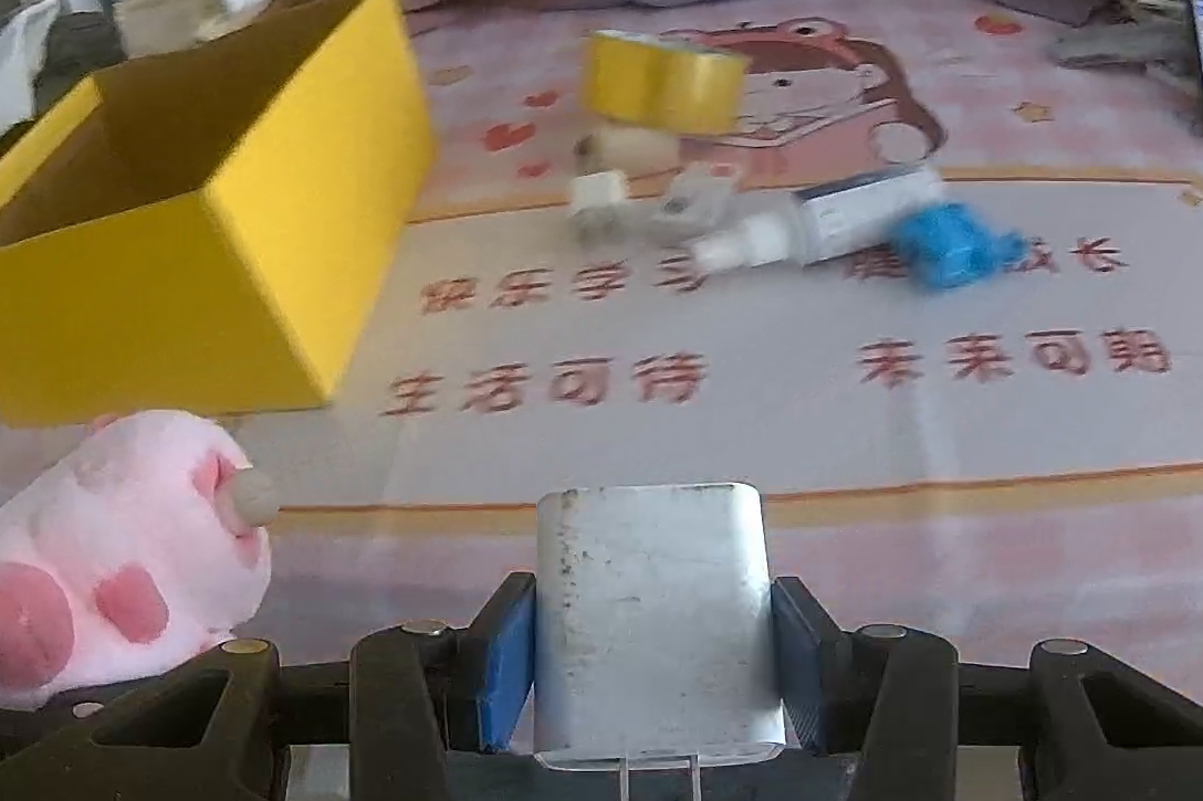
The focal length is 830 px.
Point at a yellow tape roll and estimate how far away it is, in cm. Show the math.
Location: (662, 84)
Opposite edges: (585, 70), (739, 99)
Size in the image = √((739 - 585)² + (99 - 70)²) = 157 px
True size ≈ 8.3 cm
Depth = focal length · true size / size in the image = 830 · 8.3 / 157 = 43.9 cm
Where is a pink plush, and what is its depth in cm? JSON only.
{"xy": [127, 562], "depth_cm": 13.5}
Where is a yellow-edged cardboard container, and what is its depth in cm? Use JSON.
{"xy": [189, 239], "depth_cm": 27.4}
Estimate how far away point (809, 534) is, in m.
0.274
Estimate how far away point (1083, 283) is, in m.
0.333
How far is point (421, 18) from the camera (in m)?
0.635
